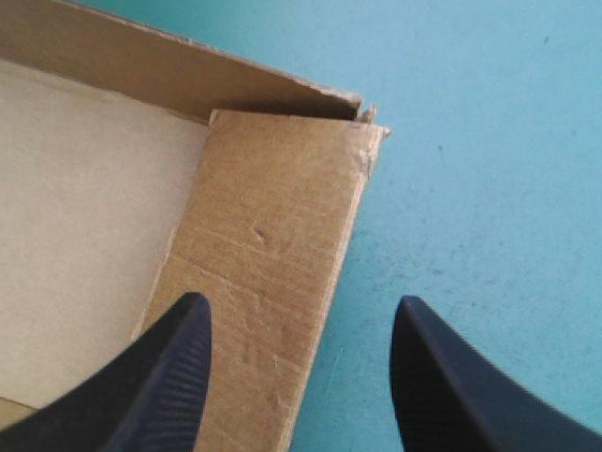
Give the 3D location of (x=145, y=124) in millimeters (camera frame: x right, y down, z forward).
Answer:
(-89, -58, 301)

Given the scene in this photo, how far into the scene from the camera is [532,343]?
0.992ft

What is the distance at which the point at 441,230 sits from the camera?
30.4 centimetres

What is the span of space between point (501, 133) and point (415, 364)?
23.8 centimetres

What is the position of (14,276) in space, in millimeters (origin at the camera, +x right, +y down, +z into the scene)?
(-159, 28, 297)

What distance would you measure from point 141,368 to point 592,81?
31.3cm

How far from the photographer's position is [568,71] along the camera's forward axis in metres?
0.307

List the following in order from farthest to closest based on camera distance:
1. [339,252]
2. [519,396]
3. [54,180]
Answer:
[54,180] → [339,252] → [519,396]

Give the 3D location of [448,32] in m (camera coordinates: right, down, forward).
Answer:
(0.086, -0.113, 0.307)

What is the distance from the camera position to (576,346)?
0.302m

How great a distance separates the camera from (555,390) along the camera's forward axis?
30.1 cm

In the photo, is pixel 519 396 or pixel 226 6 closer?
pixel 519 396

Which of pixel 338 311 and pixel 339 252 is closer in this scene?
pixel 339 252

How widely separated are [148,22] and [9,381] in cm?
21.6

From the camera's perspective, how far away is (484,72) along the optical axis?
307 mm

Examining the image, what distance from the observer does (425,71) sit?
306 mm

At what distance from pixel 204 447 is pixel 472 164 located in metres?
0.208

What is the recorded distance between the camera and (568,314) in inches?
11.92

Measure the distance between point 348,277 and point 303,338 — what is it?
4.98 inches

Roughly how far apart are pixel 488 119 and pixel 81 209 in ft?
0.782

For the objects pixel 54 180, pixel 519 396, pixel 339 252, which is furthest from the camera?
pixel 54 180

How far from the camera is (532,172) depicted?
0.305m

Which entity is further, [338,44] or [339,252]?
[338,44]
